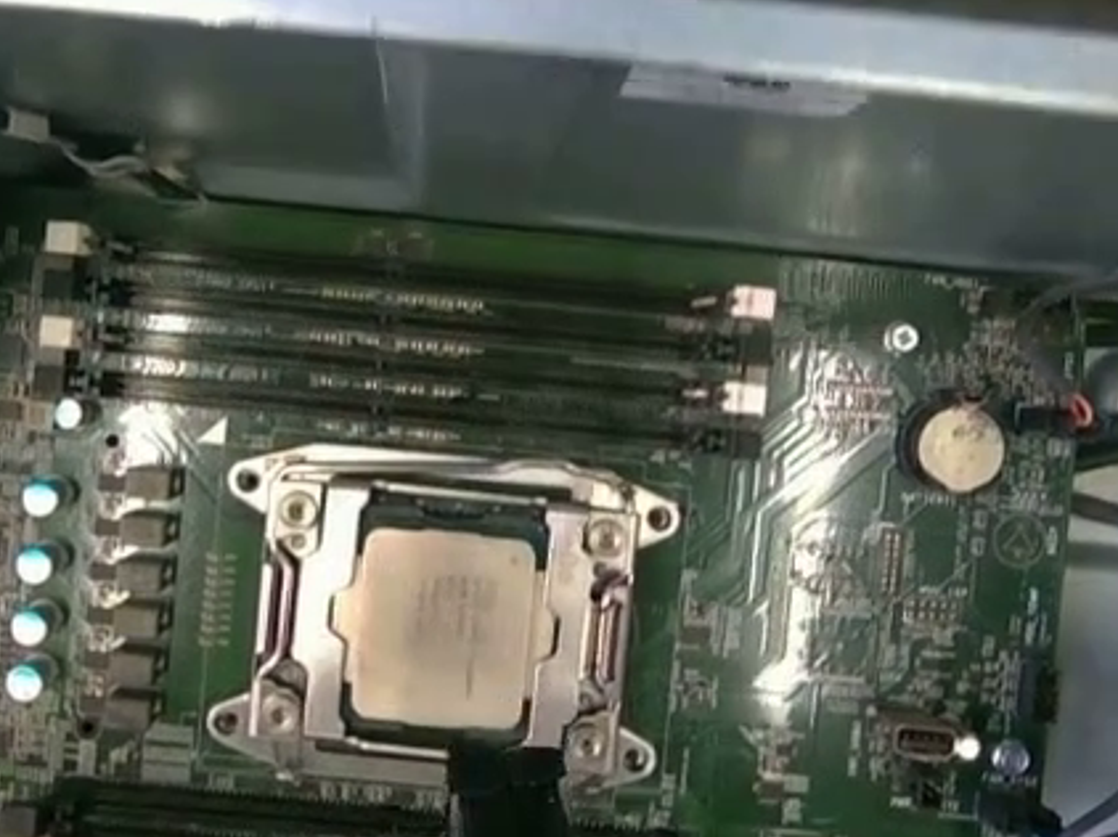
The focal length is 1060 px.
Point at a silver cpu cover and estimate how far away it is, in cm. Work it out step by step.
Pixel: (446, 591)
Opposite edges: (261, 605), (625, 634)
Size in pixels = sqrt((625 - 261)**2 + (634 - 605)**2) = 365 px
True size ~ 8.2 cm
Distance = focal length * true size / size in pixels = 1060 * 8.2 / 365 = 23.8 cm
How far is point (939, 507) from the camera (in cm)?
24.2
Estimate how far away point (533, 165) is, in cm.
18.3
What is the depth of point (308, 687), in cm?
23.4
